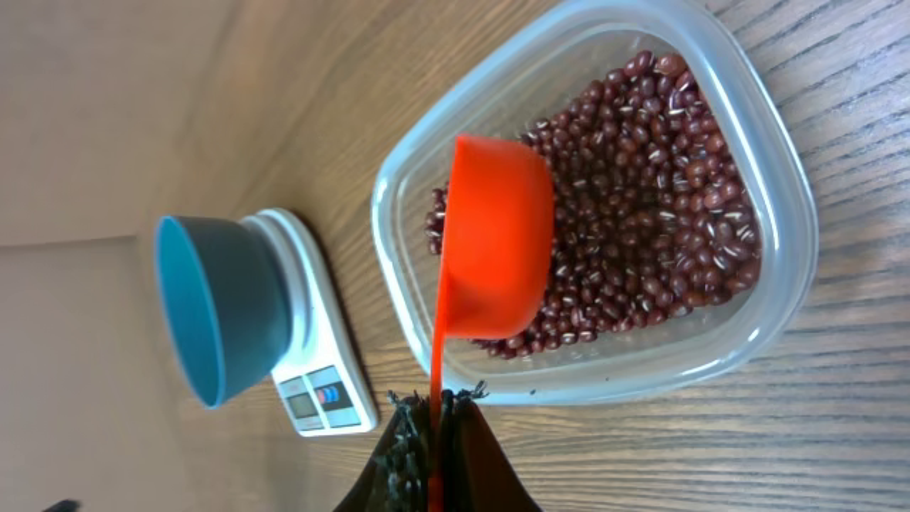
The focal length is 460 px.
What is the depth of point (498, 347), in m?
0.206
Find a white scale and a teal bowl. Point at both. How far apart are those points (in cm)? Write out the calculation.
White scale: pixel (323, 391), depth ~ 41.3 cm
Teal bowl: pixel (219, 278), depth ~ 33.5 cm
Difference across the image ~ 11.9 cm
Depth difference = 41.3 - 33.5 = 7.8 cm
Total distance = sqrt(difference across the image**2 + depth difference**2) = sqrt(11.9**2 + 7.8**2) = 14.2 cm
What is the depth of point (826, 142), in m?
0.152
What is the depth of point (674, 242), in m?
0.164
